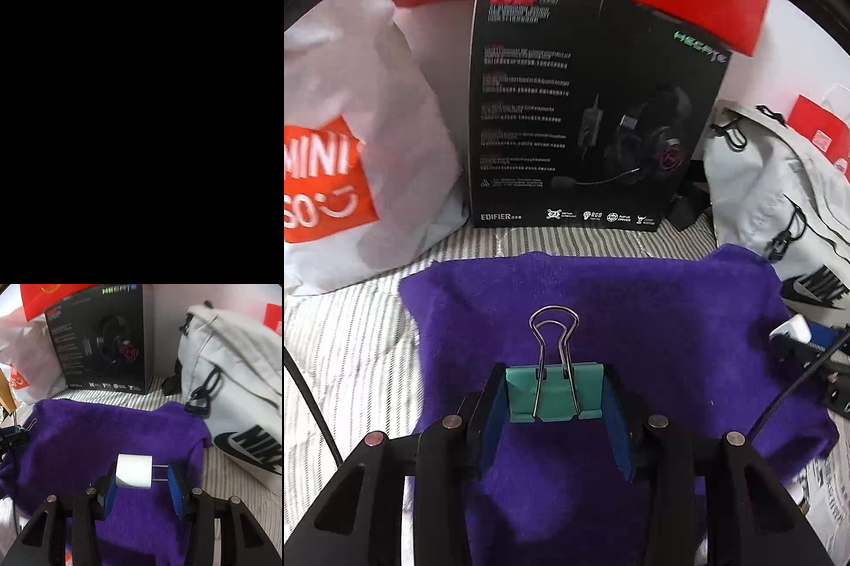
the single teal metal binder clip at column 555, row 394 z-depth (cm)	10.5
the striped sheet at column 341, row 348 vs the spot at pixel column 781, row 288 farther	spot at pixel column 781, row 288
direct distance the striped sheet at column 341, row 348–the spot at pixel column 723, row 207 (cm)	42.0
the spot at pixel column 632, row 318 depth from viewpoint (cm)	21.1
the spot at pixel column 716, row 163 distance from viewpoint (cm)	26.6
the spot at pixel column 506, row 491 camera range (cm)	11.7
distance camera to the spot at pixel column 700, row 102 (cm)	17.8
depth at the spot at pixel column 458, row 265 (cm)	17.6
